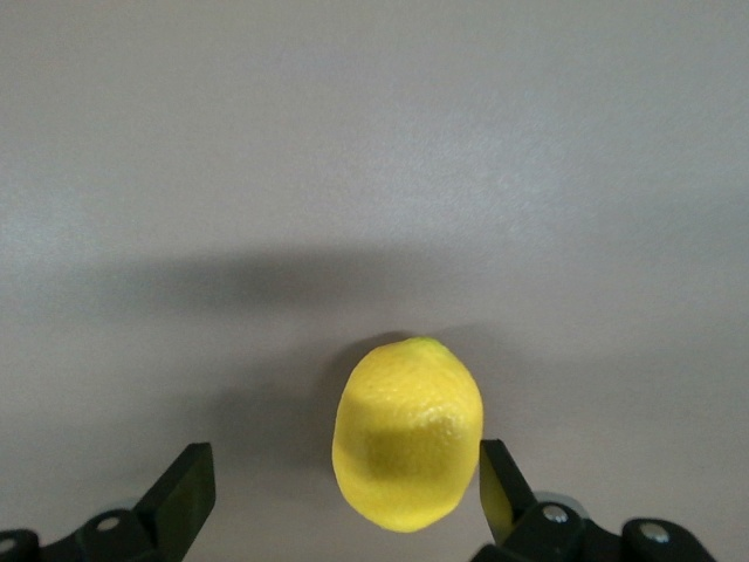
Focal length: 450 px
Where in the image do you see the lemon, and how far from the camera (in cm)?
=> (409, 432), 16.7 cm
